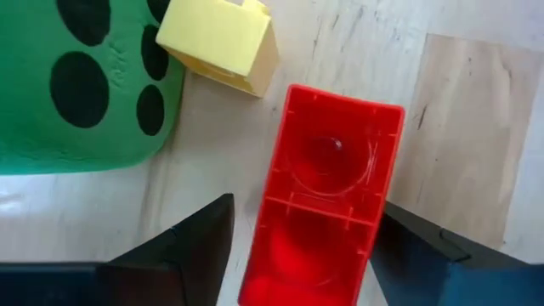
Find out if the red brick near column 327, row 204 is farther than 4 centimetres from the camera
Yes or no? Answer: Yes
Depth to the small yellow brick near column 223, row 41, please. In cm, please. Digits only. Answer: 8.0
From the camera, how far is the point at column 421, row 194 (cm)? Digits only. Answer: 10.5
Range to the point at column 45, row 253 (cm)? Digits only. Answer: 12.1
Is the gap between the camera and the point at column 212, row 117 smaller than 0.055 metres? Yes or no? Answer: No
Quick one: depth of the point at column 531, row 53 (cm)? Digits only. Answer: 10.1
